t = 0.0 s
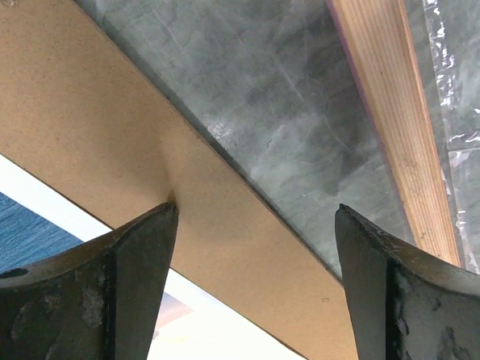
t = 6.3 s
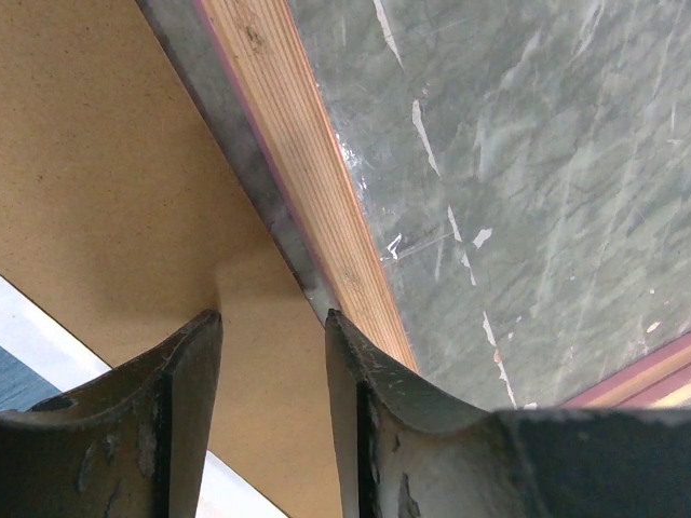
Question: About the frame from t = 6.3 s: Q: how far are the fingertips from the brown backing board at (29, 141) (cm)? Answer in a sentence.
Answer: I'd put it at 8.3 cm.

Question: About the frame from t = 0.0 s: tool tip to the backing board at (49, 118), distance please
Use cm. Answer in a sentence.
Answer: It's 8.4 cm.

